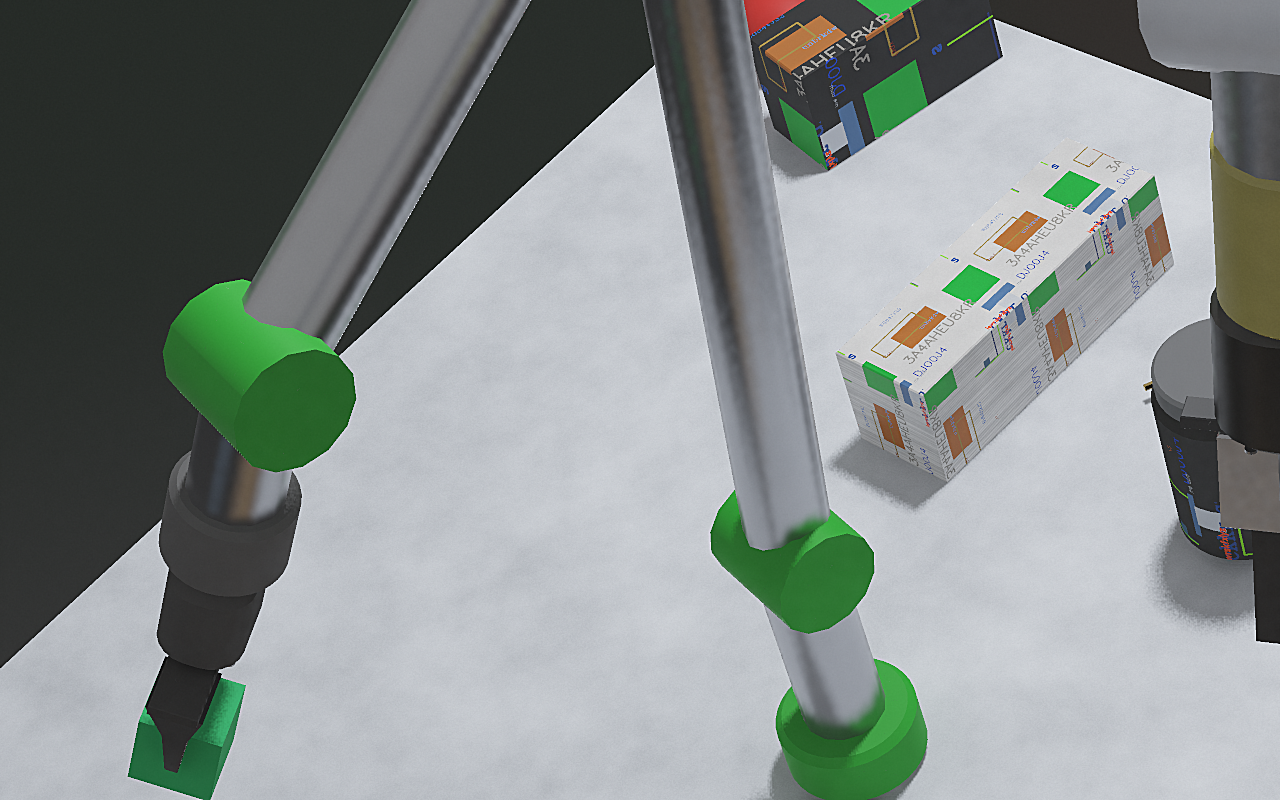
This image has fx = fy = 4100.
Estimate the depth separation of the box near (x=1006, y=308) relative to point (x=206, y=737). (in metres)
0.40 m
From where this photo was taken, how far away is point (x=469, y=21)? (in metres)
1.67 m
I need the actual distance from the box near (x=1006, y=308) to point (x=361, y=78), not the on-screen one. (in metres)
1.48 m
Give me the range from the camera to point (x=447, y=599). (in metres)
2.27 m
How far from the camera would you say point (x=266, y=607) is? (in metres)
2.30 m
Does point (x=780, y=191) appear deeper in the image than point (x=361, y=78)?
no
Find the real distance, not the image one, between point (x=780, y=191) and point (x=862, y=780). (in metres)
0.48 m
